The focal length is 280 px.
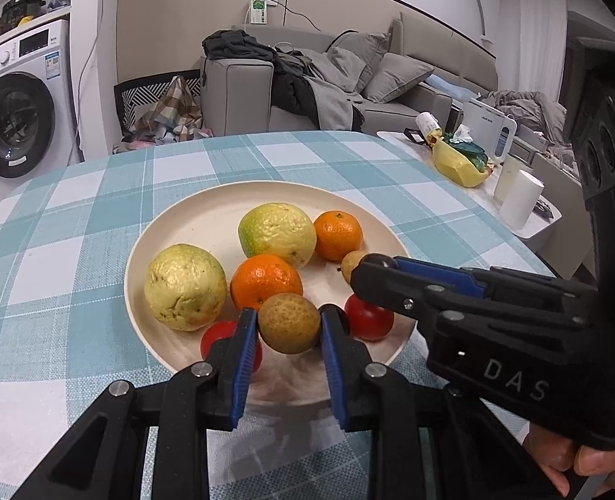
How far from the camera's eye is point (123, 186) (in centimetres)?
26.3

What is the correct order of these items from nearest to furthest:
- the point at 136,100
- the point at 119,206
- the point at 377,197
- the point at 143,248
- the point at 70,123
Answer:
the point at 143,248, the point at 119,206, the point at 377,197, the point at 70,123, the point at 136,100

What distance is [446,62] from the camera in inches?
70.51

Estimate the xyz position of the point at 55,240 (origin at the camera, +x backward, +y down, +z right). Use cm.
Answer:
(-18.3, -0.7, -24.0)

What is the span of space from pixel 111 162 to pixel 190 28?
4.592 feet

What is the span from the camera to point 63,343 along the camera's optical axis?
0.397ft

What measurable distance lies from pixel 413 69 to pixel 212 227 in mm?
1590

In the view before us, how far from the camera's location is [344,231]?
0.198m

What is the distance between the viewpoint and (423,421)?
0.067 m

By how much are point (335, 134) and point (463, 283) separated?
0.412 metres

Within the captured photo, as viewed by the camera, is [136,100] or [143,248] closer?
[143,248]

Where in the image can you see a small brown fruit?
[351, 261]

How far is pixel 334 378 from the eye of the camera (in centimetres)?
8.6

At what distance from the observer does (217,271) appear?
14.0 centimetres

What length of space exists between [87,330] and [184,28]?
5.479 ft

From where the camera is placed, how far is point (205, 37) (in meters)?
1.152

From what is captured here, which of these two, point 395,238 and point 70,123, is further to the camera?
point 70,123

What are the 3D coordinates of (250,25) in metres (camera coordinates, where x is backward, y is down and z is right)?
(-1.160, -1.262, -0.298)
